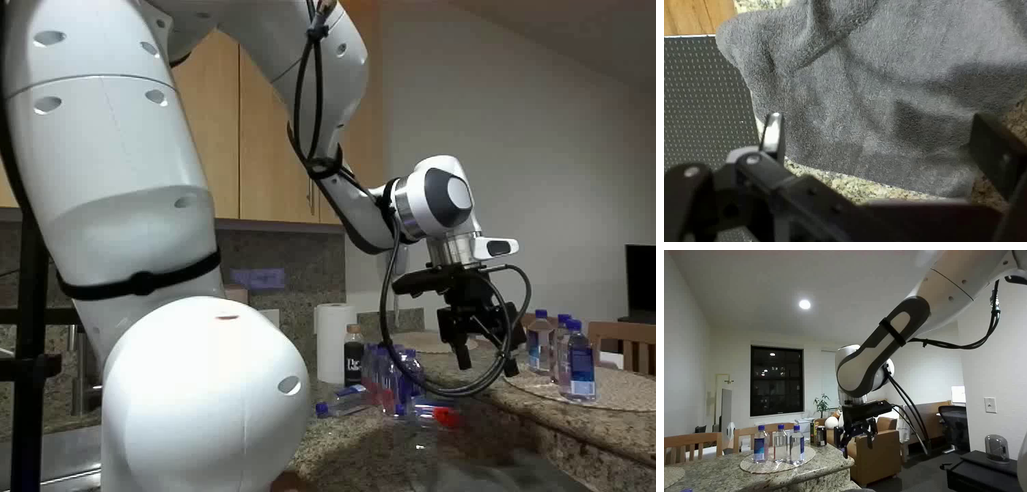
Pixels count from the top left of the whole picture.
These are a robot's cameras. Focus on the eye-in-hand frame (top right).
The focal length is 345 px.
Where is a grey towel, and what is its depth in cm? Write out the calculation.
Position in the image: (903, 42)
Endpoints: (718, 29), (1021, 94)
Apparent size = sqrt((1021 - 718)^2 + (94 - 29)^2) = 310 px
Physical size ≈ 36.1 cm
Depth = focal length * physical size / apparent size = 345 * 36.1 / 310 = 40.2 cm
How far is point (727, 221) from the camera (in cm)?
11.4
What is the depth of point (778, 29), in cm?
37.1
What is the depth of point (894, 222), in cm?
8.8
